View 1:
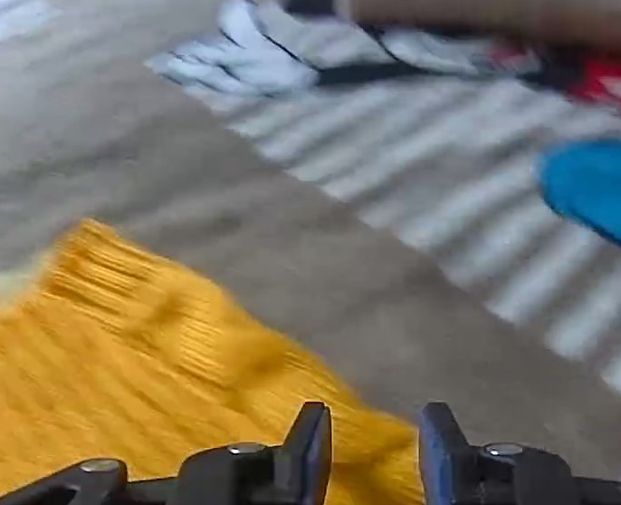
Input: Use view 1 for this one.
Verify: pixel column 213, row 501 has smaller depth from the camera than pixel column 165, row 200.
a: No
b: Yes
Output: b: Yes
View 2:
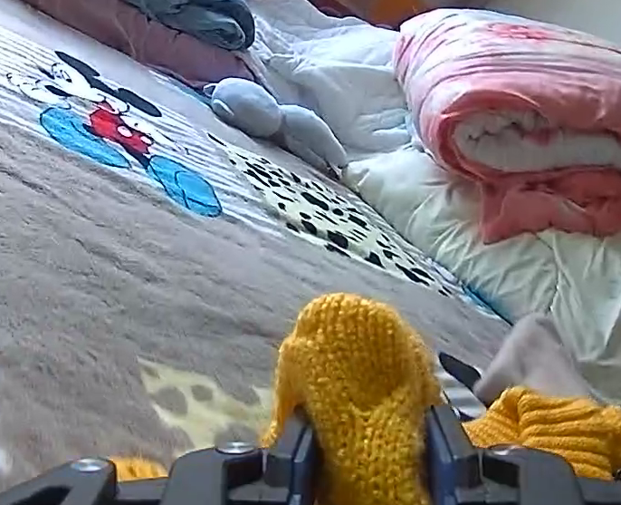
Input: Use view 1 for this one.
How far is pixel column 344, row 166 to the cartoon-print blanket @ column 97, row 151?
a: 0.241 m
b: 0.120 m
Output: b: 0.120 m
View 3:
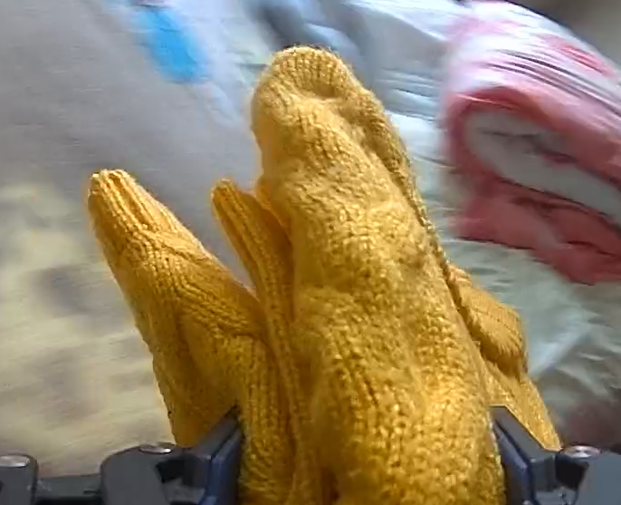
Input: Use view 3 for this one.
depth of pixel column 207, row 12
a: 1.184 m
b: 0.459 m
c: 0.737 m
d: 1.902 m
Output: c: 0.737 m
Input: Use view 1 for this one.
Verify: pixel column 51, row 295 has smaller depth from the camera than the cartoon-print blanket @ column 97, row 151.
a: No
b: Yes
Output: b: Yes
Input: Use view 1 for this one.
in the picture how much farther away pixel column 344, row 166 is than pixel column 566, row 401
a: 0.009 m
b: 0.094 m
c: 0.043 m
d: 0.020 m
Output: b: 0.094 m
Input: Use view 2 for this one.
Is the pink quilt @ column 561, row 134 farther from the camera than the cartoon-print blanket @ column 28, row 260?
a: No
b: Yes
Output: b: Yes
